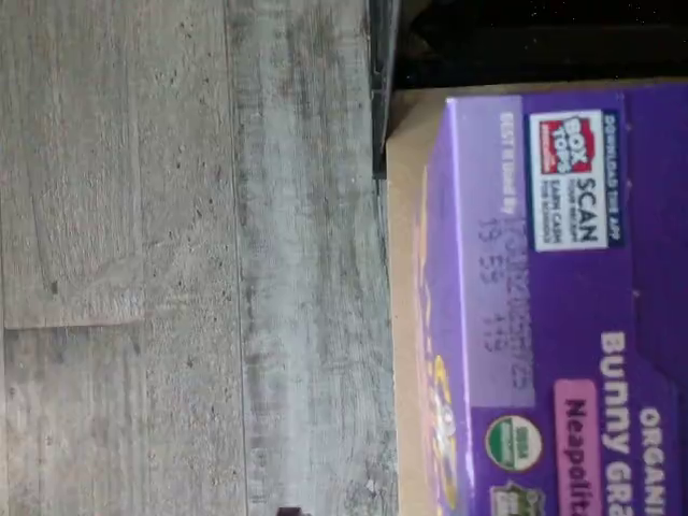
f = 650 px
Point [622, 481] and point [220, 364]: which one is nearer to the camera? That would be point [622, 481].
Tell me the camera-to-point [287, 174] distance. Estimated at 0.392 metres.
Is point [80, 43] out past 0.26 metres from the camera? yes
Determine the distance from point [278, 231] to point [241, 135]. Close to 0.062 metres.
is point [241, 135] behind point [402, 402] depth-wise yes
